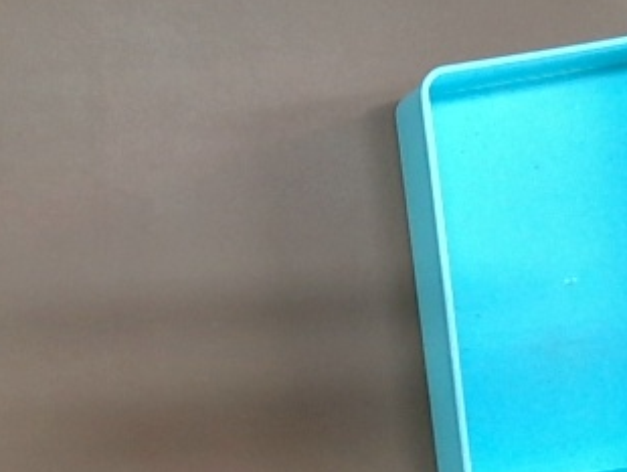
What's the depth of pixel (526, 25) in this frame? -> Somewhere near 580mm.
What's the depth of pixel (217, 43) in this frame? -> Somewhere near 548mm.
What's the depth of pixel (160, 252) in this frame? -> Somewhere near 552mm.
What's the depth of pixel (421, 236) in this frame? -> Somewhere near 525mm.
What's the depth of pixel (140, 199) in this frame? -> Somewhere near 547mm.
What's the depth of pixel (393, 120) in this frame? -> Somewhere near 571mm.
